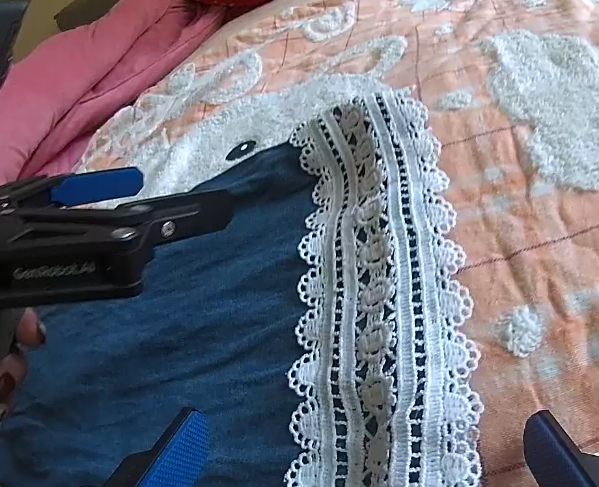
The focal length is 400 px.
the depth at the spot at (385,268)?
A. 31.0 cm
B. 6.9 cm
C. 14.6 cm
C
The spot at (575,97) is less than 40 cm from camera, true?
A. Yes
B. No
A
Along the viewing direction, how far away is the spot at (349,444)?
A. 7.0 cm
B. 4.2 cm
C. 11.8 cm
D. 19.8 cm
C
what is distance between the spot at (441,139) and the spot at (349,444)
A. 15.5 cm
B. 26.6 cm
A
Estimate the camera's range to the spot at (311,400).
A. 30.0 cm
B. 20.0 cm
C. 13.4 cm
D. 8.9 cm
C
